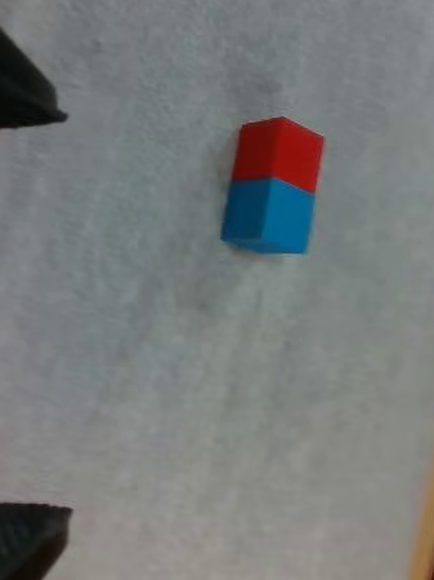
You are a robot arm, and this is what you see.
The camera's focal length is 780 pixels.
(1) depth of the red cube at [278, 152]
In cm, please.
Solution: Approximately 48.8 cm
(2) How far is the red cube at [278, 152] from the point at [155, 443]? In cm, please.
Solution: Approximately 19.5 cm
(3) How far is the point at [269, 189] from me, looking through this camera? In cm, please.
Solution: Approximately 48.5 cm
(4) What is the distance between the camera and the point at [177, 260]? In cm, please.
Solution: Approximately 49.1 cm
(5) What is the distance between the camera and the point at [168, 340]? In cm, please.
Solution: Approximately 49.0 cm
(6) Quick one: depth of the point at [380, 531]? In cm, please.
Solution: Approximately 62.6 cm
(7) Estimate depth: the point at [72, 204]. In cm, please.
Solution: Approximately 44.4 cm
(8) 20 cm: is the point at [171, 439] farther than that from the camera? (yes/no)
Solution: Yes
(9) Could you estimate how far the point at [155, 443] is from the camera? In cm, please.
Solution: Approximately 48.6 cm
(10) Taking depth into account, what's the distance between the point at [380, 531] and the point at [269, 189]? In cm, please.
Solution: Approximately 30.5 cm
